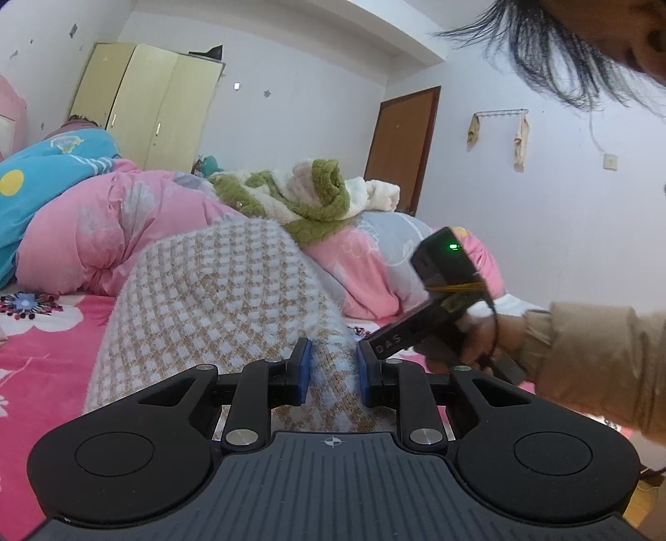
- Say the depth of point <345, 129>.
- 2.73 metres.
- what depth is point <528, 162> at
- 1.49 metres from the camera.
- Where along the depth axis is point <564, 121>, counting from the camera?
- That's 1.26 metres.
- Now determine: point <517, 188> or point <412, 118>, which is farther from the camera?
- Point <412, 118>.
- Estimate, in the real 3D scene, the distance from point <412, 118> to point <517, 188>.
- Somewhere around 1.24 metres.
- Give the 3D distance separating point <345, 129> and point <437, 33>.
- Estimated: 1.29 metres.
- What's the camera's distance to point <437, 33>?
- Around 1.95 metres.
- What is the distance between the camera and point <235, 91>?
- Maybe 2.19 metres.
